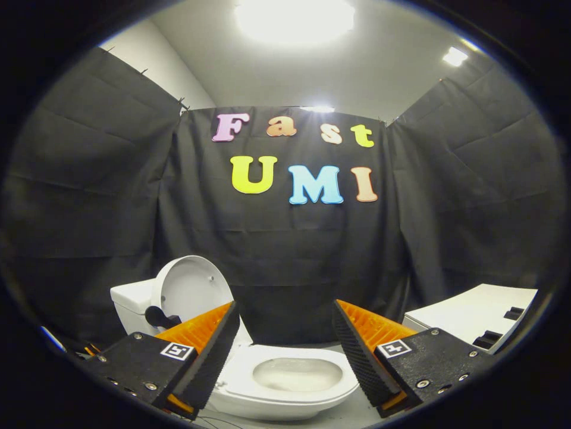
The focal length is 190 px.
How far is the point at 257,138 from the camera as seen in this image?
3.832 feet

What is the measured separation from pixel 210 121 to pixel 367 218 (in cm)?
129.4

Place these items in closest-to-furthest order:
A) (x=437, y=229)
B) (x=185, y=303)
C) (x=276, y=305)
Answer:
(x=185, y=303) < (x=437, y=229) < (x=276, y=305)

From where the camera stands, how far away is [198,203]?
3.458ft

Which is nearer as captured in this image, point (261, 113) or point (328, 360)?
point (328, 360)

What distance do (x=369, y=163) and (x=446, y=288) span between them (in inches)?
40.59

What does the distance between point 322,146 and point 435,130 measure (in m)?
0.798

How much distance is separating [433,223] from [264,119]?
131.1cm

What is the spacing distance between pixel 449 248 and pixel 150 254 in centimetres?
164.2

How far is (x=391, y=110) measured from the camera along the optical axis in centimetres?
164.0

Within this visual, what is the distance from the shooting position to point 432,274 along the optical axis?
2.579ft

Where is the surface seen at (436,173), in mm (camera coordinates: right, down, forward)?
(885, -292, 869)

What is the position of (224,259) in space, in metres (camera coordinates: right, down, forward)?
(-0.344, 0.286, 1.030)

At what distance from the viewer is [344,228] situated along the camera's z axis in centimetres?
113.3

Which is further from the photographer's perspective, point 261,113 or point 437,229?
point 261,113

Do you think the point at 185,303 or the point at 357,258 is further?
the point at 357,258

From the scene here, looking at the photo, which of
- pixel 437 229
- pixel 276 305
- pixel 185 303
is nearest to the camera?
pixel 185 303

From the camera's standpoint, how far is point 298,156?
1.175 metres

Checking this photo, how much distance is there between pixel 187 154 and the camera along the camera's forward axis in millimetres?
1067

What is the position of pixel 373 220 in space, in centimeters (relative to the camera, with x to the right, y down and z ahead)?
(55.8, 4.2, 115.3)

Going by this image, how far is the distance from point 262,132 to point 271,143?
0.378 ft

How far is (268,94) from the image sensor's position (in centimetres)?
187.8

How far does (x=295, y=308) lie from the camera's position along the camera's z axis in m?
1.031
